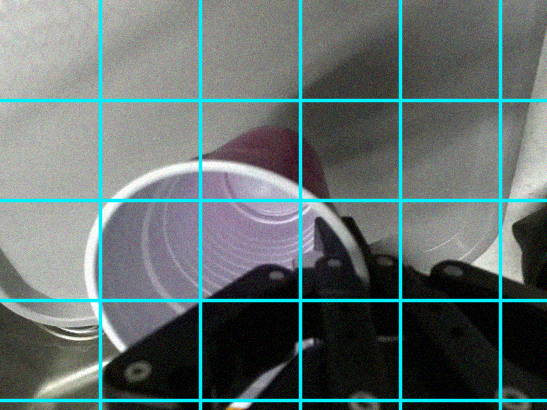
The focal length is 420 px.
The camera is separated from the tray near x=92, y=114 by 10.6 inches.
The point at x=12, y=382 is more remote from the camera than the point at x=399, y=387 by 22.0 inches.
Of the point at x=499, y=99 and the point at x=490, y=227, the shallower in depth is the point at x=499, y=99.
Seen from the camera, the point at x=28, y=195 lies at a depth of 12.0 inches.
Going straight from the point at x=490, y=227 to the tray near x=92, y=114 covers 11.7 inches.
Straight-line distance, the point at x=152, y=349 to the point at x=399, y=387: 2.1 inches.
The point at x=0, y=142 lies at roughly 11.0 inches from the camera.
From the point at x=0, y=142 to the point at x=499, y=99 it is 13.0 inches.
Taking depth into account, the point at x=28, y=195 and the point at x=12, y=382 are 19.7 inches apart.
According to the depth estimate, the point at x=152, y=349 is 3.6 inches from the camera.
